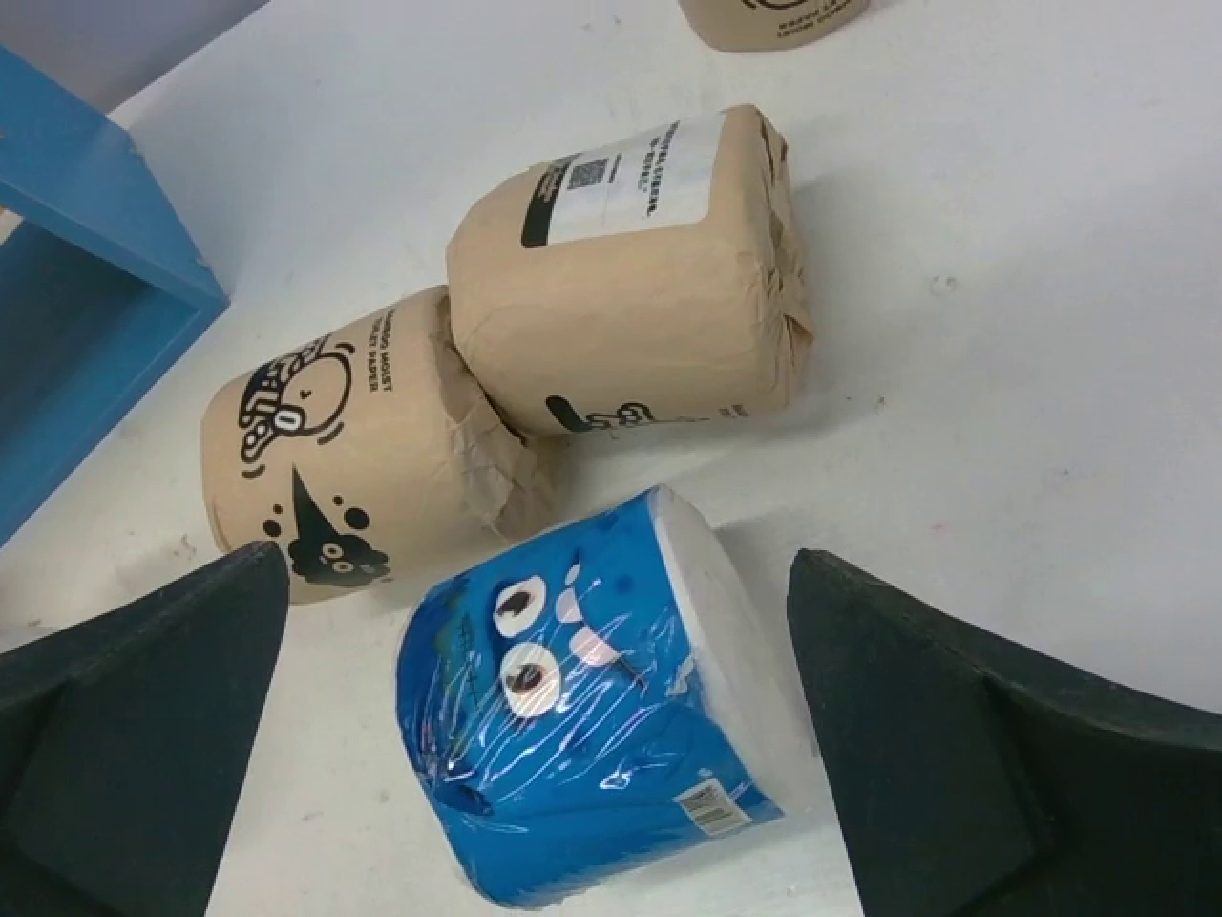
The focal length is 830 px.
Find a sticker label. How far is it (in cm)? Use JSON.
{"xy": [615, 190], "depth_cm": 28.4}
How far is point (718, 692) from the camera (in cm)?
22.0
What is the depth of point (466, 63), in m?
0.462
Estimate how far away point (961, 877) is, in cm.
8.8
